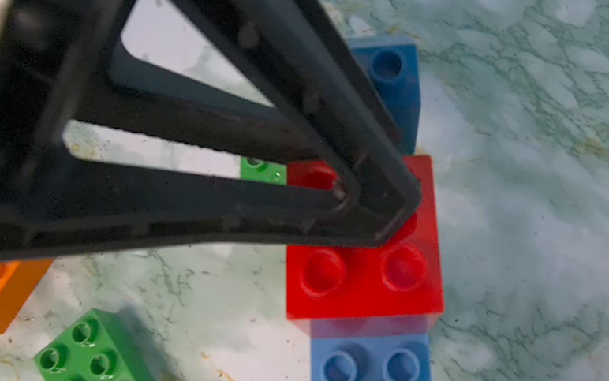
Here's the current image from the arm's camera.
- which farther the surface at (5, 282) vs the surface at (397, 122): surface at (5, 282)
- the surface at (263, 134) distance to camera (inches): 4.6
- the surface at (374, 233) depth estimate (inches): 3.9
- the surface at (599, 274) observed depth (inches): 8.7
- measured depth of the surface at (243, 367) (inches): 9.1
- range to the surface at (592, 53) (inches): 10.0
- line length the surface at (397, 122) to the surface at (374, 233) (inches): 1.6
